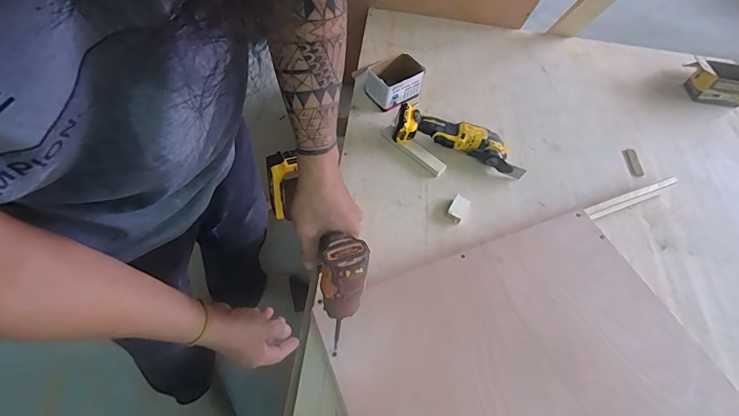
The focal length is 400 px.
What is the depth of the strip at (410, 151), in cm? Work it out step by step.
Edge pixels: (385, 128), (442, 173)
Physical size ≈ 17.0 cm
Size in pixels = √((442 - 385)² + (173 - 128)²) = 73 px
Depth = focal length × physical size / size in pixels = 400 × 17.0 / 73 = 93.2 cm
